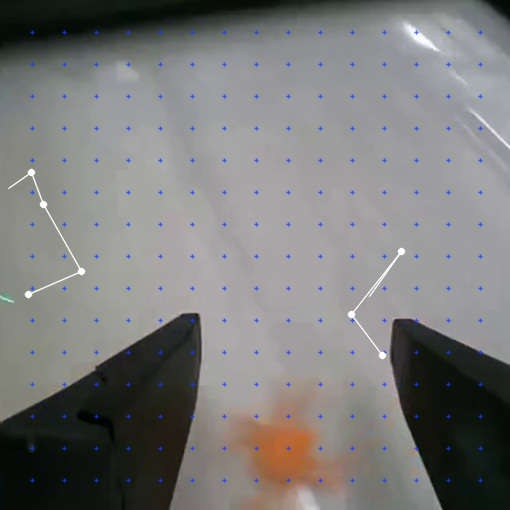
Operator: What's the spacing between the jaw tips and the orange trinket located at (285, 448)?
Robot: ~0.033 m
